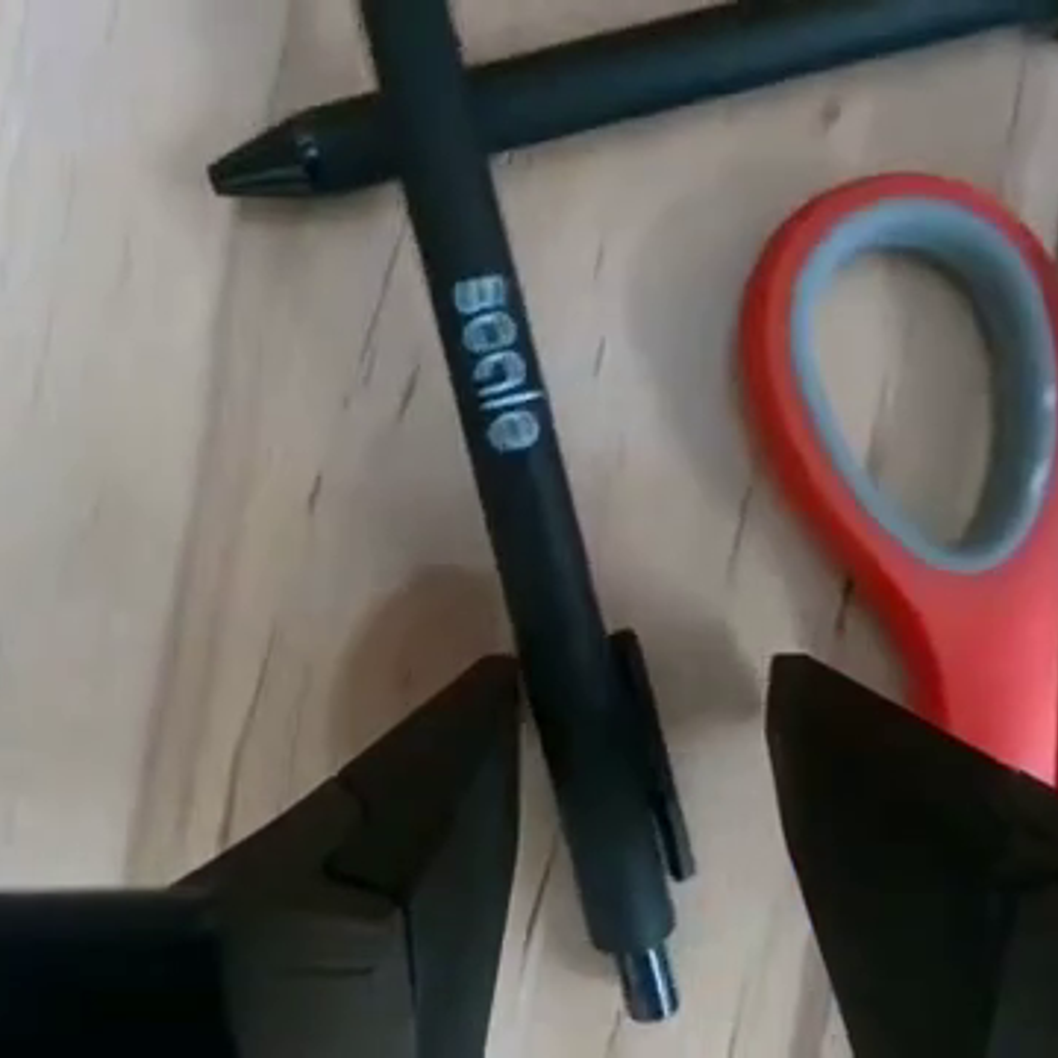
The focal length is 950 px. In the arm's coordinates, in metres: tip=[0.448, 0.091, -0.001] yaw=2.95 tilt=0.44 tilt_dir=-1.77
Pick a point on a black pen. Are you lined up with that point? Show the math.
Black pen: at (512, 465)
Spot straight below the gripper: (660, 693)
Offset right in the image: about -0.016 m
Offset up in the image: about 0.025 m
Image right, in the arm's axes = (cos(yaw), sin(yaw)) = (cos(2.95), sin(2.95)) = (-0.982, 0.190)
Image up, in the arm's axes = (-sin(yaw), cos(yaw)) = (-0.190, -0.982)
Move = offset right * image right + offset up * image up = -0.016 * (-0.982, 0.190) + 0.025 * (-0.190, -0.982) = (0.011, -0.028) m
Goal = tip + move = (0.448, 0.091) + (0.011, -0.028) = (0.459, 0.063) m
Length of the move = sqrt(0.011^2 + (-0.028)^2) = 0.030 m
Lined up (within 0.02 m)? 0.030 >= 0.02, so no
